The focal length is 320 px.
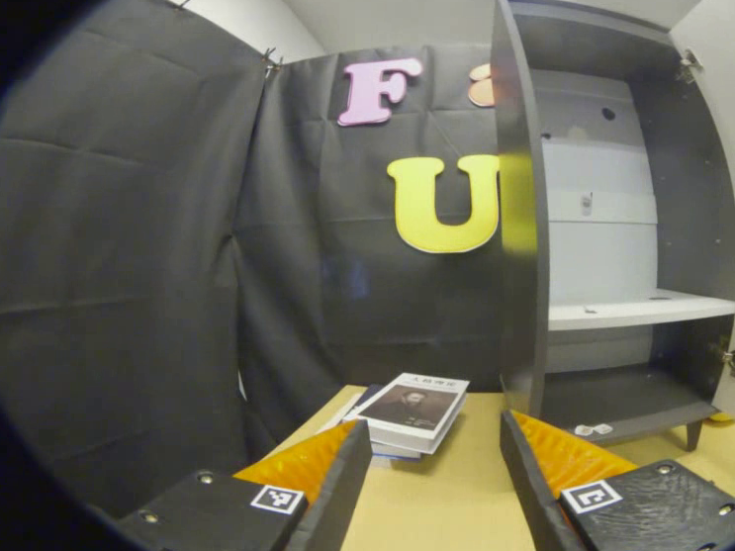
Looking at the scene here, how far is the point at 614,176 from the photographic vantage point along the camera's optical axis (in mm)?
141

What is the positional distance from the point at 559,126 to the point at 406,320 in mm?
191

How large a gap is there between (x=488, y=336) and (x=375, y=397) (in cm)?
10.6

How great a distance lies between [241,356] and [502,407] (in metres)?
0.222

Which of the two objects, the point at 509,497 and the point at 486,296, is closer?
the point at 509,497

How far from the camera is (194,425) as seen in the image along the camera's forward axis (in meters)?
0.205

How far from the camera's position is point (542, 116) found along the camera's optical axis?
0.152 meters

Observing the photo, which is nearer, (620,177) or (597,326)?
(597,326)

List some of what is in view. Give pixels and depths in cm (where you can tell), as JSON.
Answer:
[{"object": "cabinet", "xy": [612, 233], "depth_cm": 14.3}, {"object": "wooden table", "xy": [435, 540]}]

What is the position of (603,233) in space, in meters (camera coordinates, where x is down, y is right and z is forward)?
(-0.027, 0.136, 0.145)

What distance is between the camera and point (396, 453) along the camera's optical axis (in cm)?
13.3

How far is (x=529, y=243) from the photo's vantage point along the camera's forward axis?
0.095 m

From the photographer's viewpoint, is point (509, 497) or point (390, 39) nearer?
point (509, 497)

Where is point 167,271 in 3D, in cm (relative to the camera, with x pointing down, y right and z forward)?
(-0.2, -15.3, 20.6)

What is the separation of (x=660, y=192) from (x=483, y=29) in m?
0.658

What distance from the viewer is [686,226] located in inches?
4.15

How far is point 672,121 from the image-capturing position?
0.324 ft

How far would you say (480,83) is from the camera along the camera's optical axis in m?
0.224
